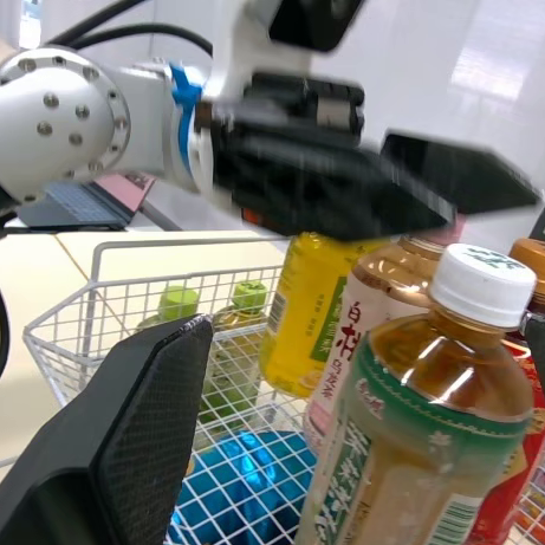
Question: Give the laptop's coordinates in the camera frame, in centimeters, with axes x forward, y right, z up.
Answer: (111.2, -56.5, 20.6)

